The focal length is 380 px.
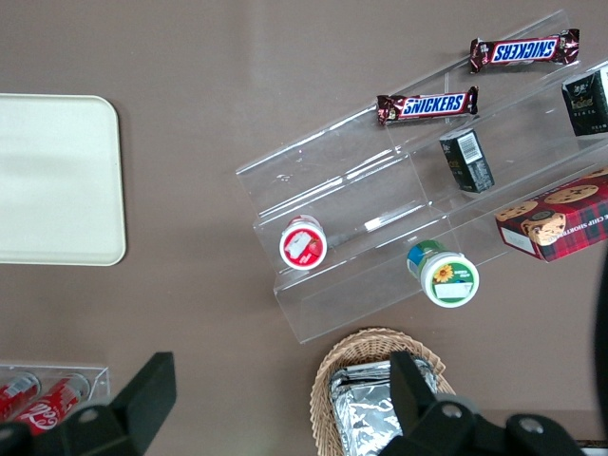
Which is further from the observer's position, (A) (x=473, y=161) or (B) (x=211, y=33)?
(B) (x=211, y=33)

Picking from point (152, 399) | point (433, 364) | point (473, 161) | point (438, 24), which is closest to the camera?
point (152, 399)

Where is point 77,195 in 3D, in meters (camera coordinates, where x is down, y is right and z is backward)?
(-0.046, -0.357, -0.584)

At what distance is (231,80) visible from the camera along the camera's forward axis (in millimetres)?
548

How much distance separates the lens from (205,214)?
584 millimetres

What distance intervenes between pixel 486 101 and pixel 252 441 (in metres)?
0.664

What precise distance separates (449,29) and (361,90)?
0.146 m

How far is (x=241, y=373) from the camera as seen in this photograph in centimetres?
63.1

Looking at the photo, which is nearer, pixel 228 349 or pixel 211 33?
pixel 211 33

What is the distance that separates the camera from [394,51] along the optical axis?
0.539 m

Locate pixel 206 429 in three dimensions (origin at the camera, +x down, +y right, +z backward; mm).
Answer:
(350, -176, -648)

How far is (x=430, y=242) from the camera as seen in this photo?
40.4 cm

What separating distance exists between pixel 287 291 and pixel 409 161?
10.36 inches

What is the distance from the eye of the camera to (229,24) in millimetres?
535

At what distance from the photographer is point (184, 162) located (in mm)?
569

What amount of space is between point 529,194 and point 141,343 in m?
0.652

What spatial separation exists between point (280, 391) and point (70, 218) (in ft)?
1.432

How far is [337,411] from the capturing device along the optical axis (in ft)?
1.795

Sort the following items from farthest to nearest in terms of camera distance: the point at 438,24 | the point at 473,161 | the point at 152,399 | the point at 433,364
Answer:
the point at 433,364, the point at 438,24, the point at 473,161, the point at 152,399

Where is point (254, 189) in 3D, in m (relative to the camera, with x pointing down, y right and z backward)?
(-0.054, -0.084, -0.572)

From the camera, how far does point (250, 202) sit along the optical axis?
1.892ft

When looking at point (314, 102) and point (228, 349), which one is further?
point (228, 349)

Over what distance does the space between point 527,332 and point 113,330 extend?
2.211 ft
